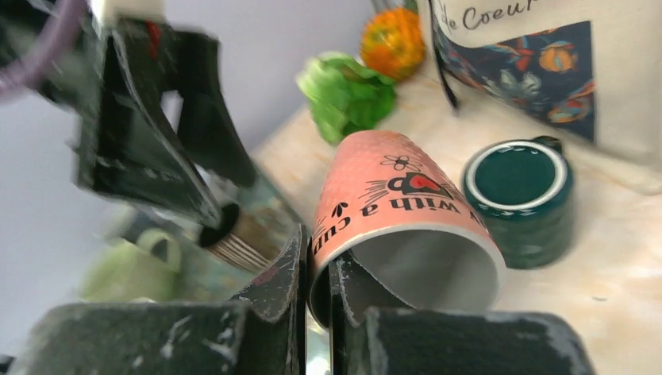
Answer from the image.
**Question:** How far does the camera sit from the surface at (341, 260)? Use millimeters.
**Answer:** 104

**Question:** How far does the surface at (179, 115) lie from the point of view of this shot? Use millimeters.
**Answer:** 269

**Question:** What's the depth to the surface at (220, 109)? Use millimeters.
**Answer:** 267

